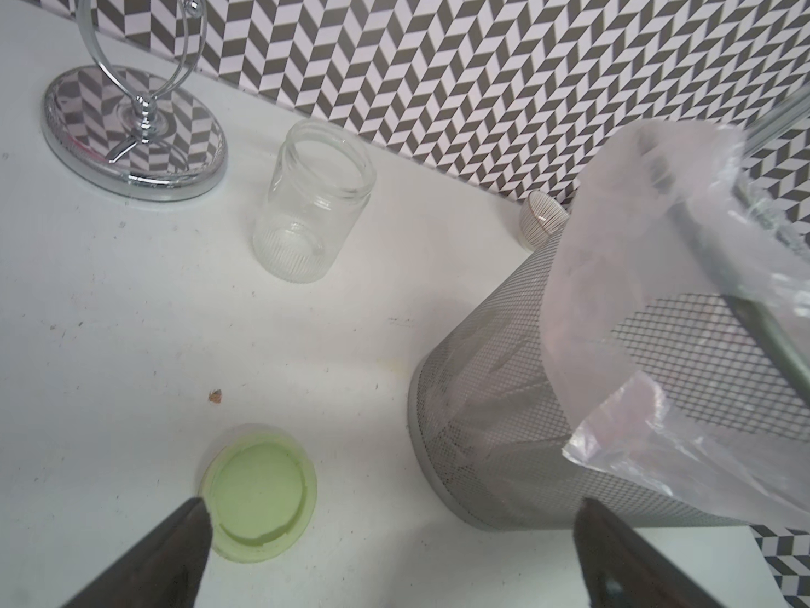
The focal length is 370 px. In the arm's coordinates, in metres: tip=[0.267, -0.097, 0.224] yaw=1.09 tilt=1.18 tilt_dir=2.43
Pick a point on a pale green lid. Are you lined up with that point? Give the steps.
Pale green lid: pixel (259, 493)
Where the gripper would land, going straight down: (219, 561)
Gap right in the image: about 0.018 m
Gap up in the image: about 0.039 m
Image right, in the arm's axes = (cos(yaw), sin(yaw)) = (cos(1.09), sin(1.09)) = (0.462, 0.887)
Image up, in the arm's axes = (-sin(yaw), cos(yaw)) = (-0.887, 0.462)
Move = gap right * image right + gap up * image up = 0.018 * (0.462, 0.887) + 0.039 * (-0.887, 0.462) = (-0.026, 0.034) m
New position = tip + move = (0.267, -0.097) + (-0.026, 0.034) = (0.241, -0.063) m
Distance to move = sqrt((-0.026)^2 + 0.034^2) = 0.043 m
Lined up (within 0.02 m)? 0.043 >= 0.02, so no
